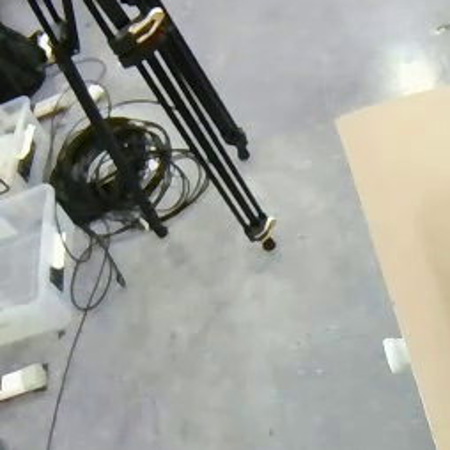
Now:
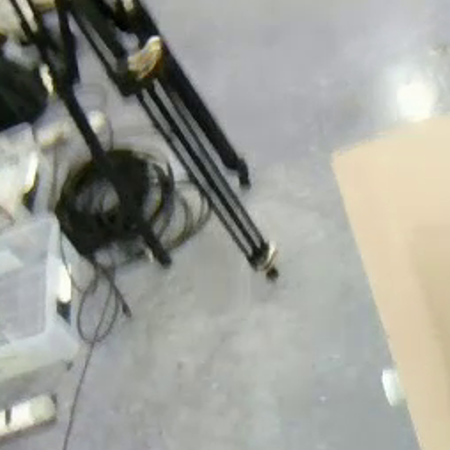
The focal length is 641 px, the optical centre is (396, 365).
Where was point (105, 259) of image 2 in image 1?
[100, 228]
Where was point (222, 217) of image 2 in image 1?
[220, 187]
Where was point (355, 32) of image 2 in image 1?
[359, 5]
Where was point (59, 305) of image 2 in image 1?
[52, 273]
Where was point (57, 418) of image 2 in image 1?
[48, 386]
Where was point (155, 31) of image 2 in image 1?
[157, 2]
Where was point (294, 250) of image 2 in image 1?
[293, 222]
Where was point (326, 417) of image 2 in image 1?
[321, 389]
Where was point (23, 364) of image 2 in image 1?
[16, 332]
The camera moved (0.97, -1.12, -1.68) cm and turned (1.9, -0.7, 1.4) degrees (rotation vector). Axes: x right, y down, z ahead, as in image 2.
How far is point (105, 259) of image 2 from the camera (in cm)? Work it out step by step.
Match in image 1: (100, 228)
Lens distortion: too large to triangulate
Depth ~ 161.7 cm
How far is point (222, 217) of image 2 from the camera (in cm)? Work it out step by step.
Match in image 1: (220, 187)
Lens distortion: too large to triangulate
Depth ~ 129.3 cm
